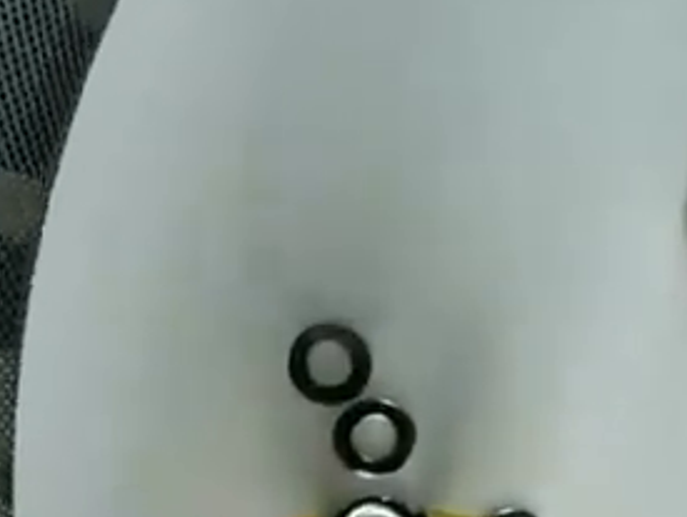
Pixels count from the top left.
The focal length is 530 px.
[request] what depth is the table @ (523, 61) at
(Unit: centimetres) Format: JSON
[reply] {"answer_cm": 12.3}
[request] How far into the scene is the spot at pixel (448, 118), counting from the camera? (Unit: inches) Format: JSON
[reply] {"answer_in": 4.9}
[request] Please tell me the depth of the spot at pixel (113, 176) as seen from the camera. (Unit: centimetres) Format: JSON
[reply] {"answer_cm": 12.9}
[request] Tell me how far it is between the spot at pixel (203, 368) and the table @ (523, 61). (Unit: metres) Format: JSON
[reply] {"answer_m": 0.111}
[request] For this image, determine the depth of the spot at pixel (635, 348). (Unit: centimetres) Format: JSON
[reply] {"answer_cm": 11.7}
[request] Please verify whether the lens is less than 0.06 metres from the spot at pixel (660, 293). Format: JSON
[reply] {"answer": false}
